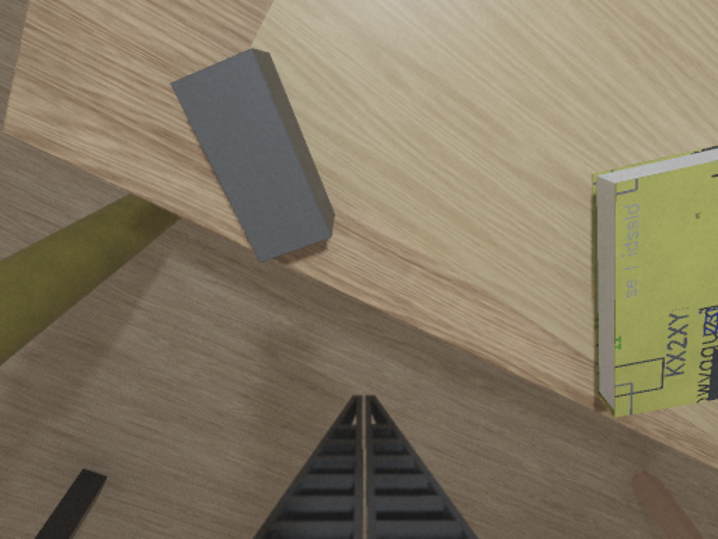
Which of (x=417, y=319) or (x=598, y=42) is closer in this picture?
(x=598, y=42)

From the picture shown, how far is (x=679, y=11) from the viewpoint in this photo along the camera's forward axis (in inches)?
8.68

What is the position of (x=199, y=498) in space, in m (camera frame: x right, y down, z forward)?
(-0.540, 0.778, 1.479)

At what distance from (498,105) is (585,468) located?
1.558 meters

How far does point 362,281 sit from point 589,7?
190 mm

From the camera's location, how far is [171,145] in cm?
24.5

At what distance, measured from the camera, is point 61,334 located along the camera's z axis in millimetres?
1212

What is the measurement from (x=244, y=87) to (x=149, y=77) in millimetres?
74

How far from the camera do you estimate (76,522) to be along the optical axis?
1.278 m

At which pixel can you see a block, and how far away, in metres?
(258,152), 0.205 metres

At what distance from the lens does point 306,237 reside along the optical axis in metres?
0.222

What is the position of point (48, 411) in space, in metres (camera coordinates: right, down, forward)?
(-0.943, 0.432, 1.322)

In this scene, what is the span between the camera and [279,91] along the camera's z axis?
0.217 meters

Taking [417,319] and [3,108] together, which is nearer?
[417,319]

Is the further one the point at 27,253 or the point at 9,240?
the point at 9,240

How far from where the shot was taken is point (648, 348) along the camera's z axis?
27.2 cm

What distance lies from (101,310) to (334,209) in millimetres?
1157

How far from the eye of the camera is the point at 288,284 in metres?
1.154
